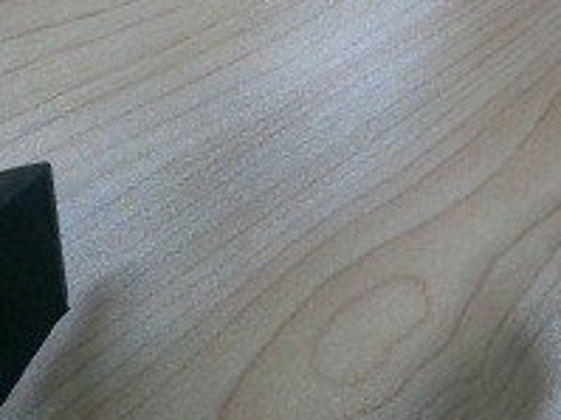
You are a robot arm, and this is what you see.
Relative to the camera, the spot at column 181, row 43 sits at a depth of 12.8 cm.
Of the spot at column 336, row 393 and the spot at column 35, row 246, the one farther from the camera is the spot at column 336, row 393.
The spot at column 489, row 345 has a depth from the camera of 10.9 cm.
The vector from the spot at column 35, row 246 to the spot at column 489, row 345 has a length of 7.7 cm.
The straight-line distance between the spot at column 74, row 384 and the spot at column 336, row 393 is 4.3 cm.
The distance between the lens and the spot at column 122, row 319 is 10.6 cm.
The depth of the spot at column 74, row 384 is 10.1 cm.
